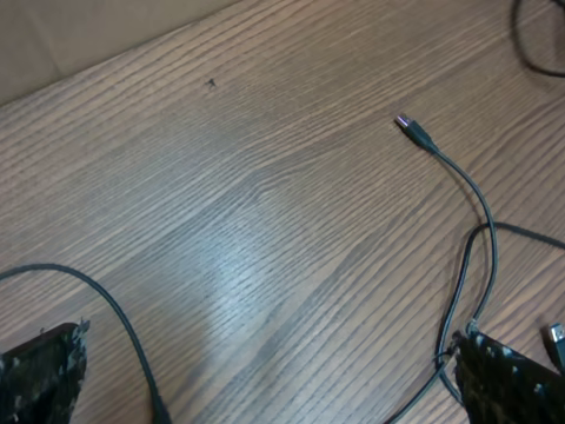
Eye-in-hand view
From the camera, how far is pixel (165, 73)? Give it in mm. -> 337 mm
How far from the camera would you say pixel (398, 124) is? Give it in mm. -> 372 mm
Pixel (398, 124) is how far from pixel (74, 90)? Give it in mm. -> 292 mm
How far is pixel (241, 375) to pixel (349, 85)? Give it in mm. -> 277 mm
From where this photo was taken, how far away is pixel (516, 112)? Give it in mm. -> 406 mm
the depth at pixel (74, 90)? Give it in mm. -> 316 mm
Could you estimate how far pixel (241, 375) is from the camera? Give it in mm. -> 286 mm
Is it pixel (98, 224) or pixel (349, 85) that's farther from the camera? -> Pixel (349, 85)
